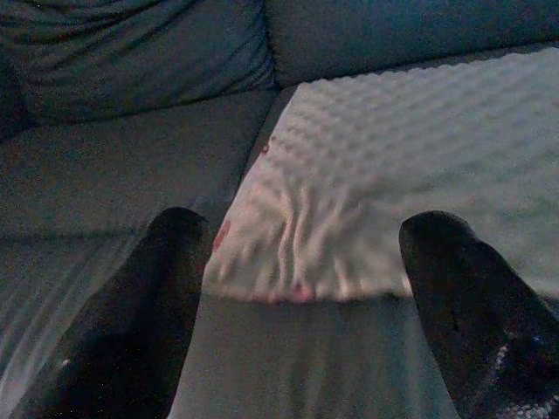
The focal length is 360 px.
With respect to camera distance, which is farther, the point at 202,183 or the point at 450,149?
the point at 202,183

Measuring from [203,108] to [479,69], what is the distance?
1.210ft

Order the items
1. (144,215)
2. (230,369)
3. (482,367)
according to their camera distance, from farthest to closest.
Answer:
1. (144,215)
2. (230,369)
3. (482,367)

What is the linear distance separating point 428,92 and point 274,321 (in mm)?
237

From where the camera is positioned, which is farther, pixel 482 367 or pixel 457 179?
pixel 457 179

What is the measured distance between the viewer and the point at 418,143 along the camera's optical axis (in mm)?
267

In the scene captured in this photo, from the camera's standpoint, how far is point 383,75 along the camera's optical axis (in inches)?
14.47

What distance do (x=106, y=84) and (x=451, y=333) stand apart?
0.664 metres

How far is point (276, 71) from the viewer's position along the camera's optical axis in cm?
58.0

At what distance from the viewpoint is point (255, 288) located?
0.244 metres

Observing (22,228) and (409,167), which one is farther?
(22,228)

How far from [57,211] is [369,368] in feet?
1.307

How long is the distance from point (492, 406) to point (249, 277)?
19.4 cm

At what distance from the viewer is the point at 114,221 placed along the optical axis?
385 millimetres

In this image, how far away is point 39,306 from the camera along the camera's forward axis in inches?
11.77

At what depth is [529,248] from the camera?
18.6 centimetres

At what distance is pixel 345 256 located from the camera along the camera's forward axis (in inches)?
8.58

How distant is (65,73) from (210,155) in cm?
36.4

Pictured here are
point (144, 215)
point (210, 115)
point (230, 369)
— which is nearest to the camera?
point (230, 369)

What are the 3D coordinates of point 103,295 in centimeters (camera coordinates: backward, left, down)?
(-6.5, 3.3, 1.6)

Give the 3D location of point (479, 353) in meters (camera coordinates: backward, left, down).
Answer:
(-0.065, -0.036, 0.026)

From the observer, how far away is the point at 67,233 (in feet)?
1.249

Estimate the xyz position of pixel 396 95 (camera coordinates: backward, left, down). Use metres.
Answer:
(-0.328, -0.104, -0.106)
